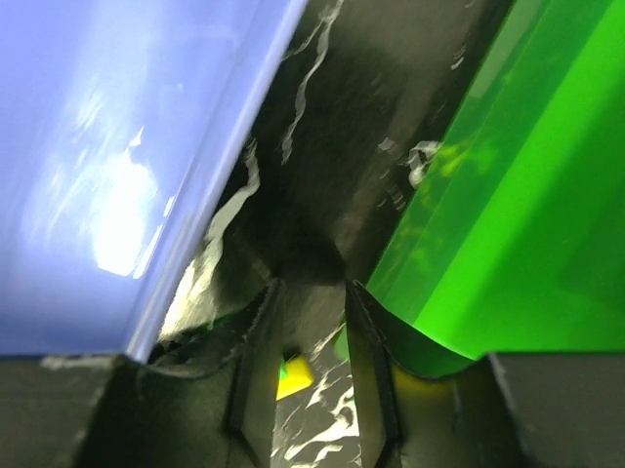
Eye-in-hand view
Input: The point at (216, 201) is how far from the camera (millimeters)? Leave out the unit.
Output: 133
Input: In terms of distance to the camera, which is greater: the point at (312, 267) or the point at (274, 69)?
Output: point at (312, 267)
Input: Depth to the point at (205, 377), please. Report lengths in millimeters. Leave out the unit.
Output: 51
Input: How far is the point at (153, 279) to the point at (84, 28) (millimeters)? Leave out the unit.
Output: 80
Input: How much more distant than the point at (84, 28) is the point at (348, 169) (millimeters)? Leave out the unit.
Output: 35
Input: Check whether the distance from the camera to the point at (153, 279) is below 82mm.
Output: nope
